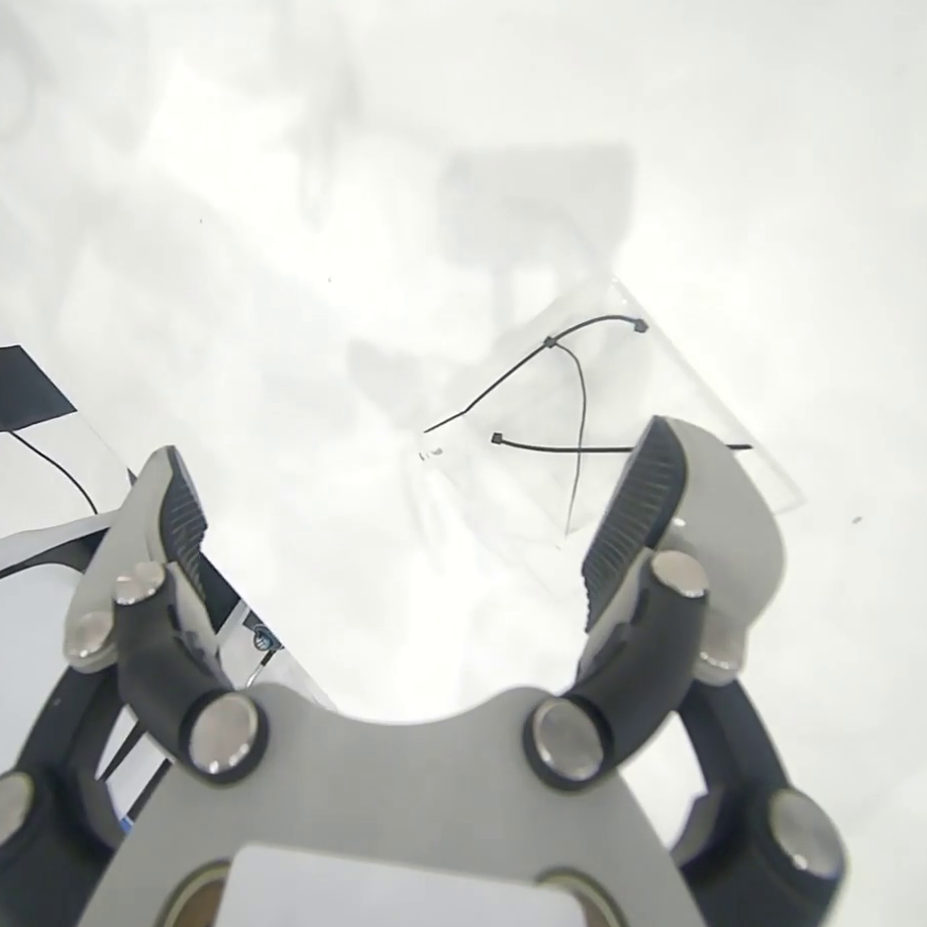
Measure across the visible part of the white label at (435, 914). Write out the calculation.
Real size ≈ 3.6 cm
Edge pixels: (218, 914), (583, 914)
Size in the image = 583 − 218 = 365 px
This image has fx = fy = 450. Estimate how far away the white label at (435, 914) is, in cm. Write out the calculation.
Distance = focal length × real size ÷ size in the image = 450 × 3.6 ÷ 365 = 4.4 cm
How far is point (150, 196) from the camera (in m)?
0.236
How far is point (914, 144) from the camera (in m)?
0.131
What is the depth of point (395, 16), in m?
0.168
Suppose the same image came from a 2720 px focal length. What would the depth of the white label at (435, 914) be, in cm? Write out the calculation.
Distance = focal length × real size ÷ size in the image = 2720 × 3.6 ÷ 365 = 26.8 cm
